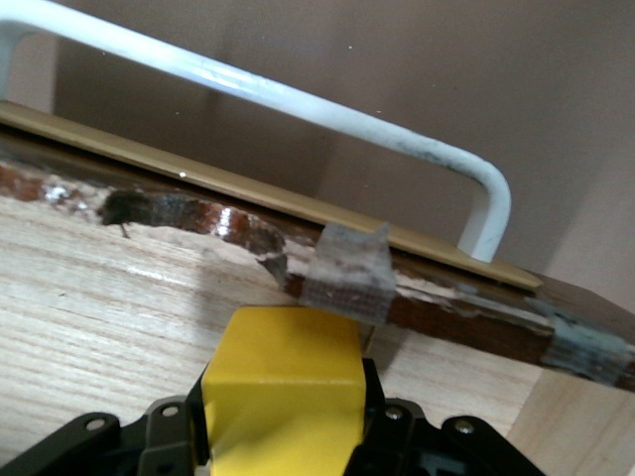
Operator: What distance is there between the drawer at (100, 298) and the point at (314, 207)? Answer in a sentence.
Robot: distance from the drawer at (100, 298) to the point at (314, 207) is roughly 10.2 centimeters
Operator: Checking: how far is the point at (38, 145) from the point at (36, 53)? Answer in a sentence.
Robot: Going straight from the point at (38, 145) to the point at (36, 53) covers 19.9 centimeters.
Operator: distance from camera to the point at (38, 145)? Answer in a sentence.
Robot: The image puts the point at (38, 145) at a depth of 9.0 centimeters.
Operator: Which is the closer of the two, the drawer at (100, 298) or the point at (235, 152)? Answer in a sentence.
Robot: Weighing the drawer at (100, 298) against the point at (235, 152) for camera distance, the nearer is the drawer at (100, 298).
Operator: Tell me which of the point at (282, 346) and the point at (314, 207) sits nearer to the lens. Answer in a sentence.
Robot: Out of the point at (282, 346) and the point at (314, 207), closest to the camera is the point at (314, 207).
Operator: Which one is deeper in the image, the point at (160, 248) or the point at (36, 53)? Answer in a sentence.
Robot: In this photo, of the point at (36, 53) and the point at (160, 248), the more distant one is the point at (36, 53).
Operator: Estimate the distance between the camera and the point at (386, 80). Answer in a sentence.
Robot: The camera is separated from the point at (386, 80) by 24.2 centimeters.
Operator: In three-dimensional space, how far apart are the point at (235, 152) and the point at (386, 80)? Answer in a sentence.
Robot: The Euclidean distance from the point at (235, 152) to the point at (386, 80) measures 10.7 centimeters.
